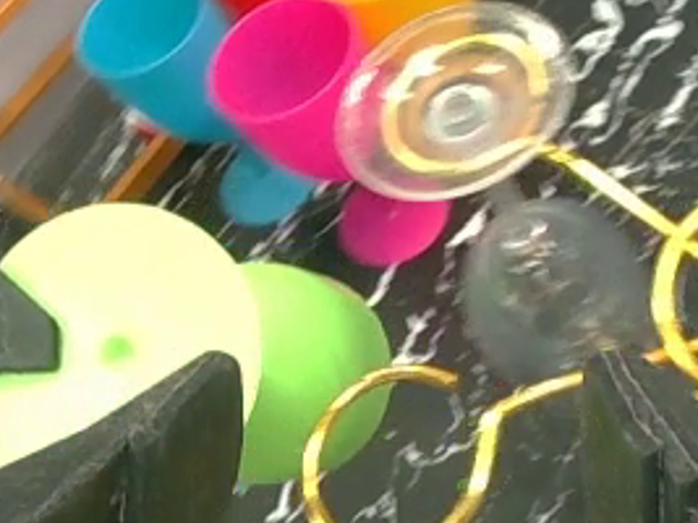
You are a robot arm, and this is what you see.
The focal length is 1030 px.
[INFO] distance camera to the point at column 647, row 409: 4 in
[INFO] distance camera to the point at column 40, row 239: 10 in
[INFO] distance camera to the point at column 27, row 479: 4 in
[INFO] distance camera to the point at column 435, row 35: 12 in
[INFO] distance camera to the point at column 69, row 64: 34 in
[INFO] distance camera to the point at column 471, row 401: 23 in
